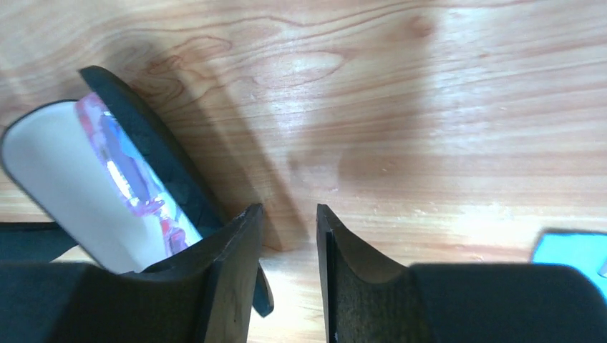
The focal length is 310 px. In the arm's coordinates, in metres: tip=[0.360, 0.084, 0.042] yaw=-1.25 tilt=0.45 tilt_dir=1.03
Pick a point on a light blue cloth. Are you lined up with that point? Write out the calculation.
Light blue cloth: pixel (576, 250)
Going straight down, the gripper lands at: (303, 184)
Offset right in the image ≈ 0.131 m
Offset up in the image ≈ -0.011 m
Image right, in the arm's axes = (cos(yaw), sin(yaw)) = (cos(-1.25), sin(-1.25)) = (0.315, -0.949)
Image up, in the arm's axes = (-sin(yaw), cos(yaw)) = (0.949, 0.315)
Move = offset right * image right + offset up * image up = 0.131 * (0.315, -0.949) + (-0.011) * (0.949, 0.315) = (0.031, -0.128) m
Goal = tip + move = (0.360, 0.084) + (0.031, -0.128) = (0.391, -0.044) m
Distance to move = sqrt(0.031^2 + (-0.128)^2) = 0.132 m
Lined up (within 0.02 m)? 0.132 >= 0.02, so no
